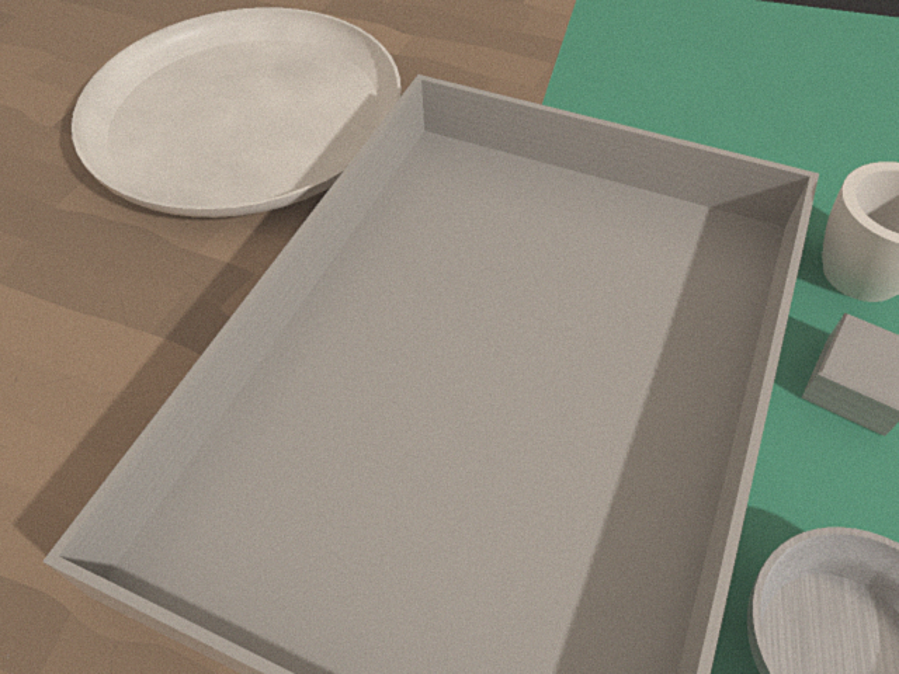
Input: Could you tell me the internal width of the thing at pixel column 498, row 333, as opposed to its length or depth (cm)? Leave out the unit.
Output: 17.0
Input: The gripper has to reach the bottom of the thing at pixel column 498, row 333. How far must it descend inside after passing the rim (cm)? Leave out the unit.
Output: 2.8
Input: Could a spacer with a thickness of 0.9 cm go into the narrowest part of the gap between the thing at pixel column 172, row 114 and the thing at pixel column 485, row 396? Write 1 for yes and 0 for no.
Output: 0
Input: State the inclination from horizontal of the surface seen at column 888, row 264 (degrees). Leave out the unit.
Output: 85
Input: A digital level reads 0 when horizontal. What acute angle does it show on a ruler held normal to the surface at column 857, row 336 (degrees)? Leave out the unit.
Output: 90
